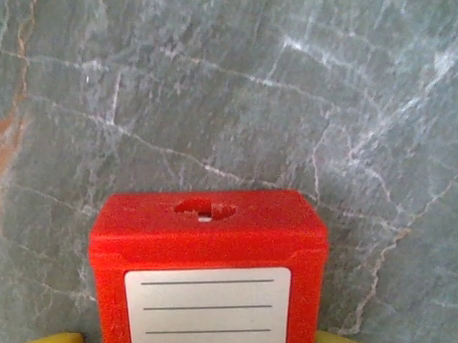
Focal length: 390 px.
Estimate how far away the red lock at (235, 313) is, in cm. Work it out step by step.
Physical size ≈ 3.9 cm
Edge pixels: (100, 313), (317, 313)
Apparent size = 317 - 100 = 217 px
Distance = focal length * physical size / apparent size = 390 * 3.9 / 217 = 7.0 cm
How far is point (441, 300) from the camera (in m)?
0.09
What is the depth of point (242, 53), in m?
0.07
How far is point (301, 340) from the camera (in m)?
0.07
